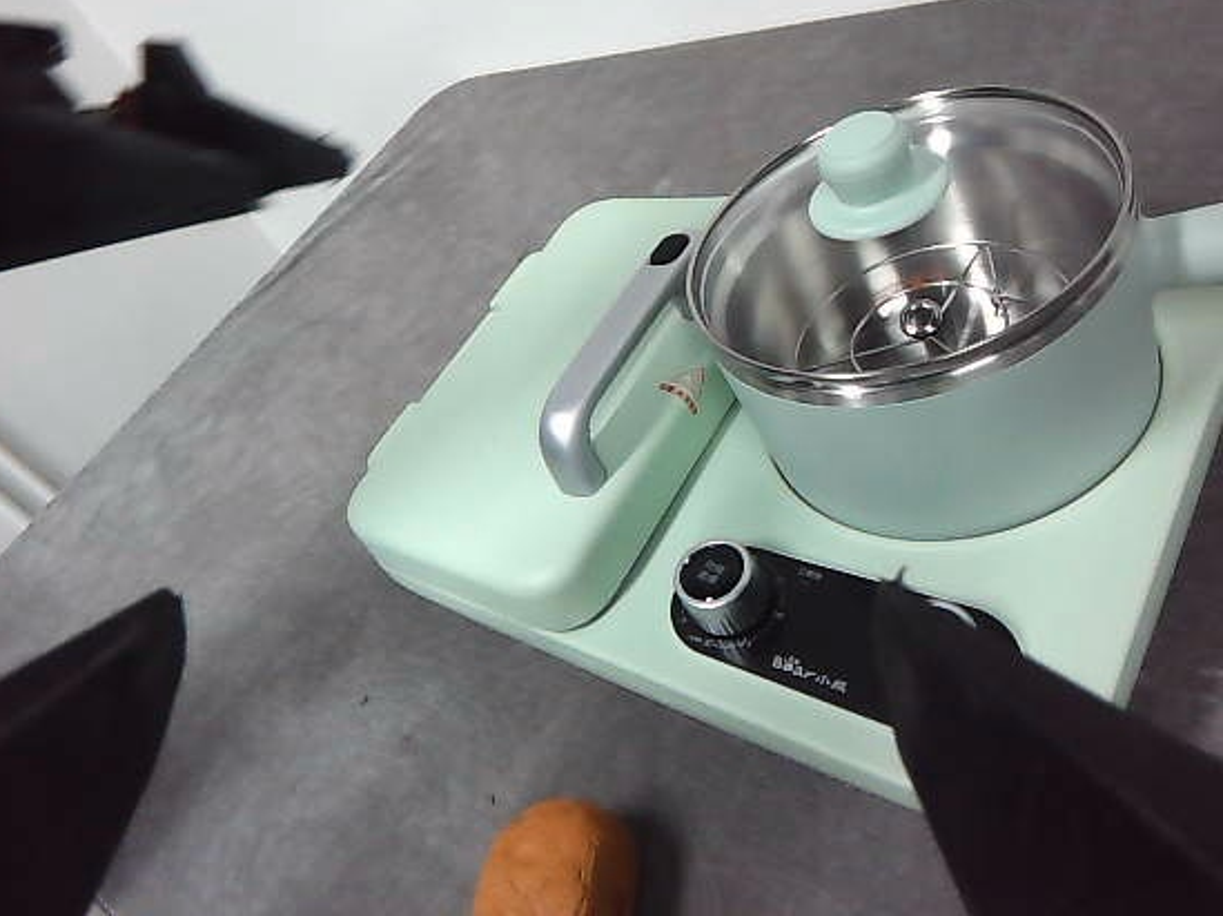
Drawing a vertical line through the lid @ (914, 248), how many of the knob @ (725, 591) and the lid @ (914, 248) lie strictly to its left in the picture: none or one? one
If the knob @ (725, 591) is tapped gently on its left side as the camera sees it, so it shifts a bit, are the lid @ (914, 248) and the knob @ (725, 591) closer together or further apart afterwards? closer together
